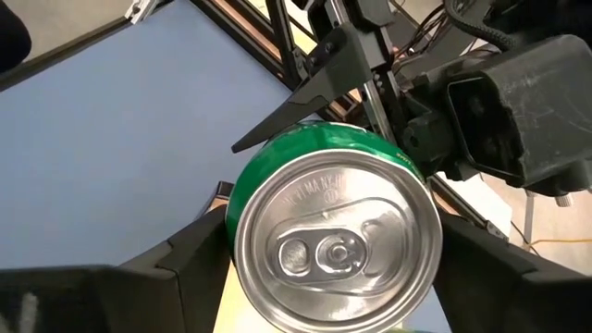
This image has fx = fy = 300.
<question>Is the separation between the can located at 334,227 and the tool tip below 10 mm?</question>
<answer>No</answer>
